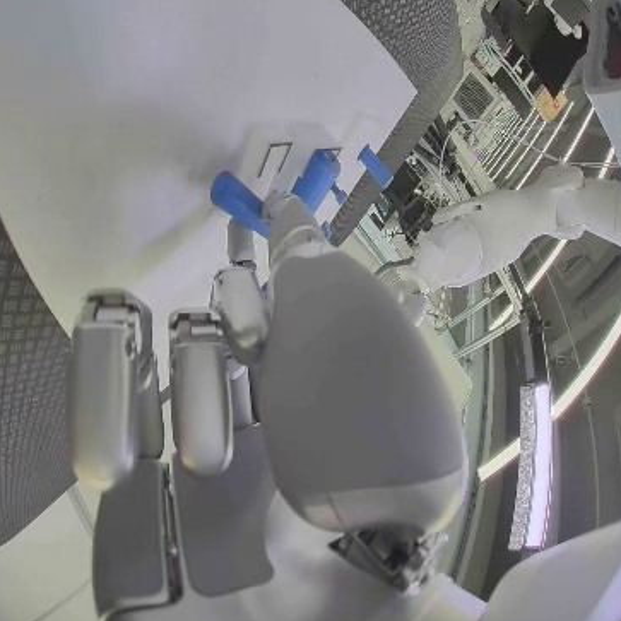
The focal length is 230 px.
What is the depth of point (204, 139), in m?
0.088
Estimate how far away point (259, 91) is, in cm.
9.0
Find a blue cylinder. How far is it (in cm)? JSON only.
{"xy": [322, 170], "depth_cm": 13.7}
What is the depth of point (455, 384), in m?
1.124
